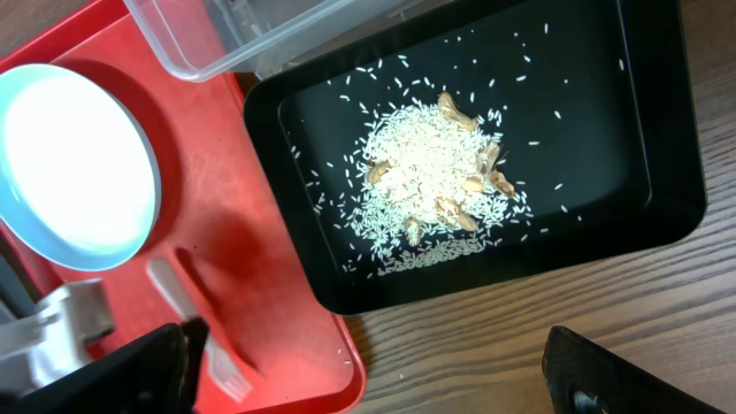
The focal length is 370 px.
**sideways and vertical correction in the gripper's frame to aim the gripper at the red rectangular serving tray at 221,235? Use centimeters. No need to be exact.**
It's 13 centimeters to the left and 9 centimeters down in the gripper's frame.

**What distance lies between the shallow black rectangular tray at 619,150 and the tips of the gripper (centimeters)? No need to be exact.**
I estimate 25 centimeters.

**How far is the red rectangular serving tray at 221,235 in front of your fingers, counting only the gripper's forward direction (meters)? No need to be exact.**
That'd be 0.22 meters.

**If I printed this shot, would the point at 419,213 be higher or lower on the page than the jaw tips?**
In the shot, the point at 419,213 appears higher than the jaw tips.

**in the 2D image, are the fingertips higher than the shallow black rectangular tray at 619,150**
No.

